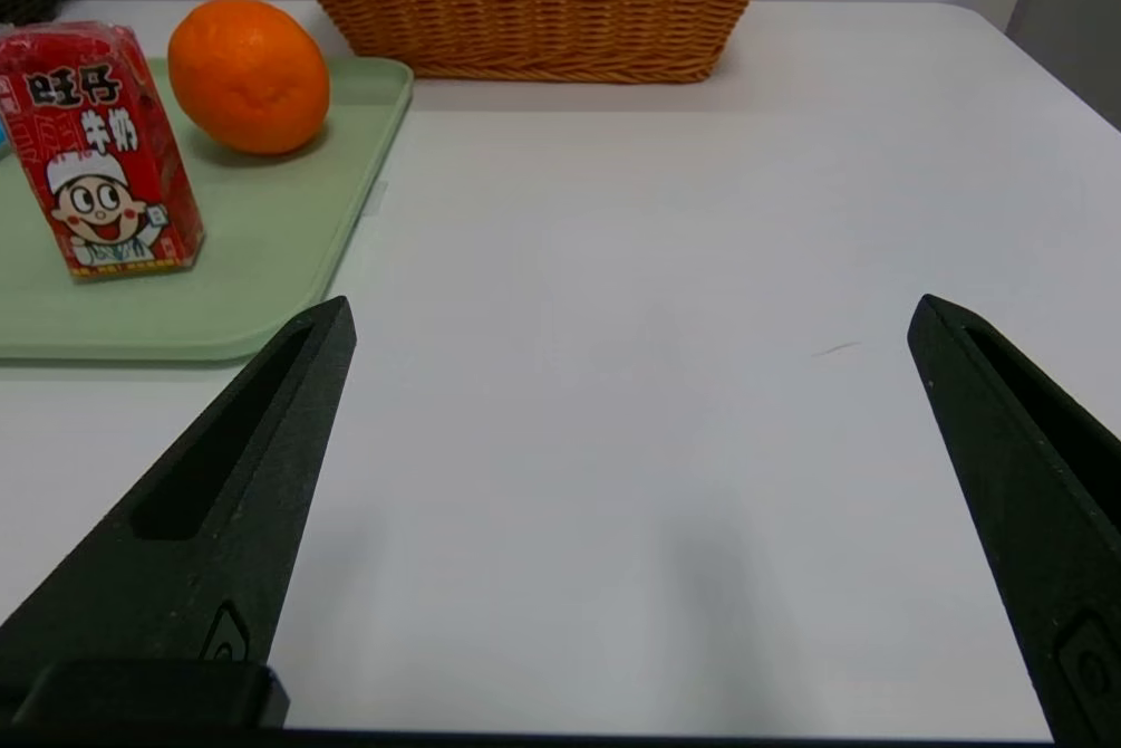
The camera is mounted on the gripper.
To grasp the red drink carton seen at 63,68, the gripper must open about 5.3 cm.
